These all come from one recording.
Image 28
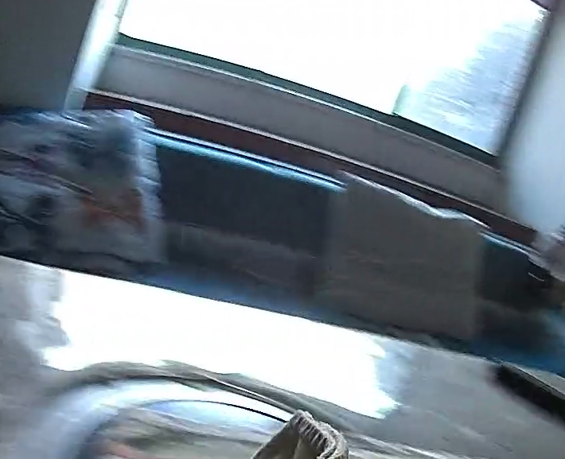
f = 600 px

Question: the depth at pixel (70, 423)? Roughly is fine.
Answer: 0.4 m

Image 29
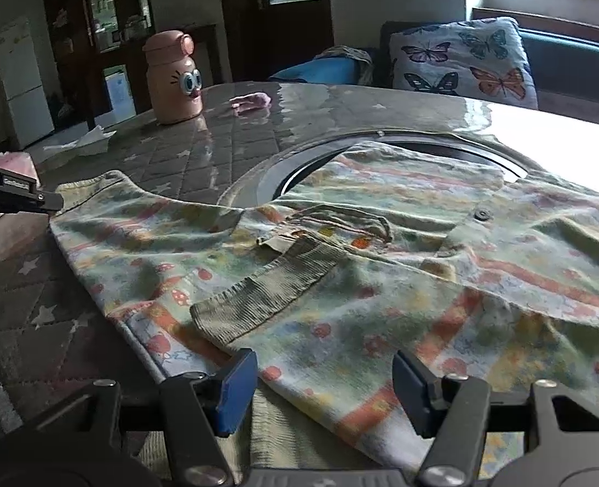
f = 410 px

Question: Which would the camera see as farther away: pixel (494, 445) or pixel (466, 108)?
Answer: Pixel (466, 108)

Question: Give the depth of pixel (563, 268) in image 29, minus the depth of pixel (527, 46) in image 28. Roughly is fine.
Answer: -2.8 m

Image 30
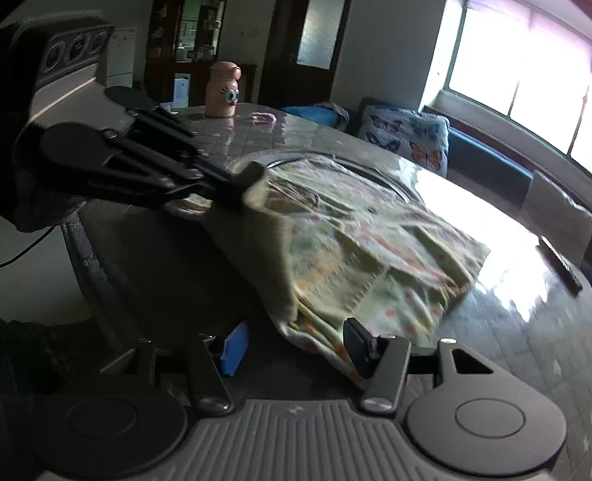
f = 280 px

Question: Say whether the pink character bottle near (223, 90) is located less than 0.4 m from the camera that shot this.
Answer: No

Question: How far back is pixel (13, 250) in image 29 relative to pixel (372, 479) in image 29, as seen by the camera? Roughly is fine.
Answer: 0.3 m

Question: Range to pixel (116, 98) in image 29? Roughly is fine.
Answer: 4.2 m

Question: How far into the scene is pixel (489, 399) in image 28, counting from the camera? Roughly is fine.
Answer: 0.7 m

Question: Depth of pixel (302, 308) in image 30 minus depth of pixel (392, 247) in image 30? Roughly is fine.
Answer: -0.1 m

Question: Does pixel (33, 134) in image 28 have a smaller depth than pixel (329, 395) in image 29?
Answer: No

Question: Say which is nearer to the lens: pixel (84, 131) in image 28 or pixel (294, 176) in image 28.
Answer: Pixel (84, 131) in image 28

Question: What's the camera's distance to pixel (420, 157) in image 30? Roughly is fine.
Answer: 1.5 m

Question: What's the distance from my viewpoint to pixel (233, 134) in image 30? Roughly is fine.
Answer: 0.5 m

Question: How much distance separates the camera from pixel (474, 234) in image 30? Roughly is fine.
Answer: 0.4 m

